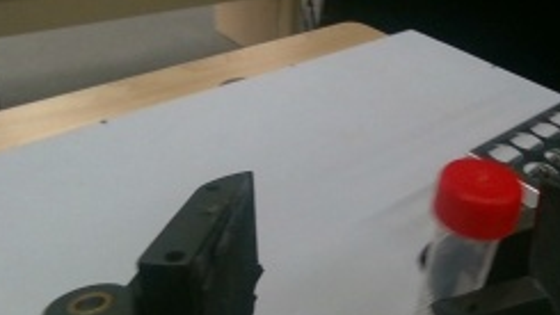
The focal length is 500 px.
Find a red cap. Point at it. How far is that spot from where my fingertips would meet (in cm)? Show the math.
Where the fingertips would meet: pixel (389, 209), depth ~ 11.2 cm
Red cap: pixel (478, 192), depth ~ 11.6 cm
Ahead = object depth - fingertip depth = 11.6 - 11.2 = 0.4 cm
Right of the fingertips ~ 2.1 cm
Down from the fingertips ~ -0.4 cm
Distance = sqrt(ahead**2 + right**2 + down**2) = sqrt(0.4**2 + 2.1**2 + (-0.4)**2) = 2.2 cm
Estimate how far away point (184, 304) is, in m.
0.074
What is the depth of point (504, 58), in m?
1.122
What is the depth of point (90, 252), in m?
0.295
